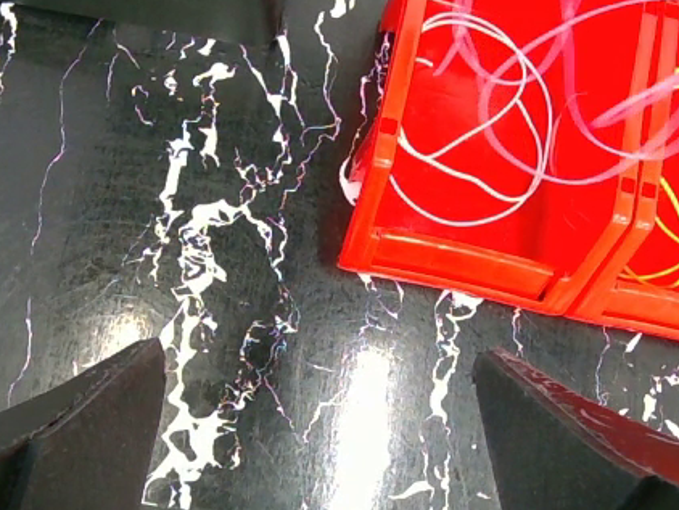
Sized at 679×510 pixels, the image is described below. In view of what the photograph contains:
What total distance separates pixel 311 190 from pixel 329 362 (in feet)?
0.305

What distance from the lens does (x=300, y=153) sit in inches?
13.52

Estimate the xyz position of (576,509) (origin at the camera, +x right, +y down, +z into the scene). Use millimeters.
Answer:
(36, 39, 94)

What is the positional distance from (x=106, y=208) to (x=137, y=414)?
0.732 feet

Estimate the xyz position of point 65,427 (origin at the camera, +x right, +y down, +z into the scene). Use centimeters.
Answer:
(-4.0, 2.5, 8.9)

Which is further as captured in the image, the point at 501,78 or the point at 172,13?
the point at 501,78

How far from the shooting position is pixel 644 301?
0.310m

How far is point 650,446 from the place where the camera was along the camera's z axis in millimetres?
88

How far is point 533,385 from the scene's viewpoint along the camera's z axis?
0.383ft

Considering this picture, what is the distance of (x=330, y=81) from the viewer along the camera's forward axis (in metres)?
0.352

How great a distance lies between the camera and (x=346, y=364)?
0.331 meters

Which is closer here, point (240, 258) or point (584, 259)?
point (584, 259)

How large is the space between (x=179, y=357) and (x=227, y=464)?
59 mm

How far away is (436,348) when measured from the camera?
1.114ft

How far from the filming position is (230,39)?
0.324 m

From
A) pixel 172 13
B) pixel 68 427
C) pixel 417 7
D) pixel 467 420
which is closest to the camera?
pixel 68 427

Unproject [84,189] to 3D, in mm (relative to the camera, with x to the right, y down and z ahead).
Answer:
(-132, -34, 323)

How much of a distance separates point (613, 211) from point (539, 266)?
44mm

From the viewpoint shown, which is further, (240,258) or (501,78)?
(501,78)

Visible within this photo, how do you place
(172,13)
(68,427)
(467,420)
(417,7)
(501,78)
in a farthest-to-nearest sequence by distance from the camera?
(501,78), (467,420), (172,13), (417,7), (68,427)

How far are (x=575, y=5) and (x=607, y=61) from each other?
41 mm

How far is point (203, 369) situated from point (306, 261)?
0.078 m

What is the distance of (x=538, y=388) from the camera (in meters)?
0.115
